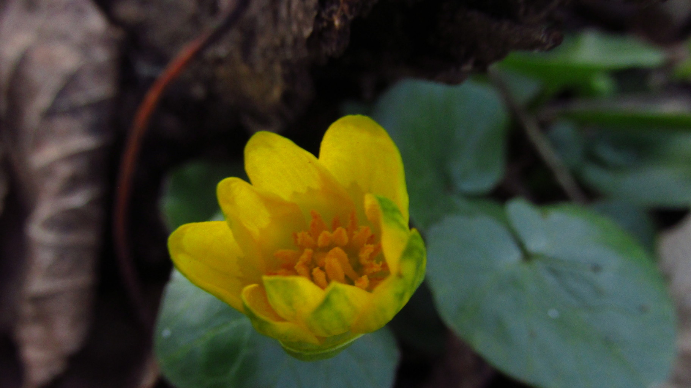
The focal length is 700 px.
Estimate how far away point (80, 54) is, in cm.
11.6
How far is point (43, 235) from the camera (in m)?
0.112
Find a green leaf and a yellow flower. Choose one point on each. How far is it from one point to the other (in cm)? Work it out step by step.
Green leaf: at (555, 300), depth: about 9.3 cm
Yellow flower: at (311, 239), depth: about 7.5 cm
Offset in the image plane: about 3.3 cm
Depth offset = 9.3 - 7.5 = 1.8 cm
Total distance = sqrt(offset in the image plane^2 + depth offset^2) = sqrt(3.3^2 + 1.8^2) = 3.8 cm
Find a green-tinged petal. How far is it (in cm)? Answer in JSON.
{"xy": [290, 329], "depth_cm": 6.3}
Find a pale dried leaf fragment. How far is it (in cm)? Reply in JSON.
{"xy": [54, 151], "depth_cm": 11.4}
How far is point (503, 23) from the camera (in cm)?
7.7
